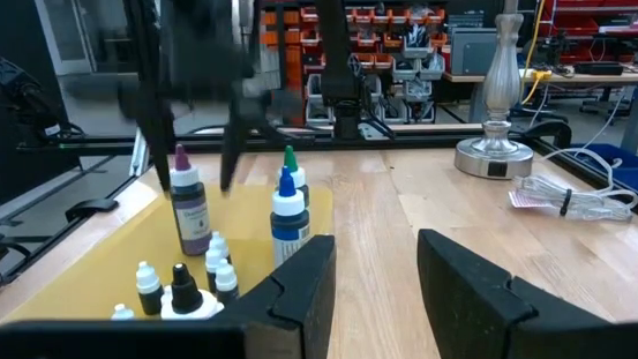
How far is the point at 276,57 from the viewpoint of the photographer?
8.504 ft

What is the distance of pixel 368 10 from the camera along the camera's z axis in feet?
6.770

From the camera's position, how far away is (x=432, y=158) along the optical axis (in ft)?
2.220

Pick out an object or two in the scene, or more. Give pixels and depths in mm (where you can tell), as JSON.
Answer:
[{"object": "blue-tipped bottle", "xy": [287, 219], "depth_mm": 280}, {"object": "green-tipped bottle", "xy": [294, 169]}, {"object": "purple-tipped bottle", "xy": [189, 207], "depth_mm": 387}]

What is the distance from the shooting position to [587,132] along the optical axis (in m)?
3.081

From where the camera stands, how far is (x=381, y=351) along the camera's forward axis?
282 mm

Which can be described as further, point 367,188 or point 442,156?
point 442,156

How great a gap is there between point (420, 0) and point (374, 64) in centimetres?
41.5

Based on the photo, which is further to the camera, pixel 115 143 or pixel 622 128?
pixel 622 128

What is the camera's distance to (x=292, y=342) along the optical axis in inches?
2.00

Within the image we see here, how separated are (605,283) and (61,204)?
2.993 meters

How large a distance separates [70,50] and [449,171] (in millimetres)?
4491

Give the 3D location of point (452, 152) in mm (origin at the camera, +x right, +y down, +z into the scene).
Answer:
(257, -51, 698)

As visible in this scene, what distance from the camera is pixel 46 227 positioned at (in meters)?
2.280

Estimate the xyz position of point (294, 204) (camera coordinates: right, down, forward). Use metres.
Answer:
(-0.017, 0.018, 0.274)

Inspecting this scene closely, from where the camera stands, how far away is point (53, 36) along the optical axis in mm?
3720

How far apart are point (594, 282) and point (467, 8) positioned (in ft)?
8.646

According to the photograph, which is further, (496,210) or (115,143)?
(115,143)
